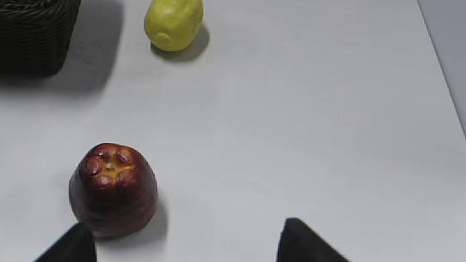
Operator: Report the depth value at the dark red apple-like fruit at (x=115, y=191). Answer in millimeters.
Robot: 322 mm
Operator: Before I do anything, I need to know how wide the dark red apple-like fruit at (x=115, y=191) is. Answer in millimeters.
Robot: 72 mm
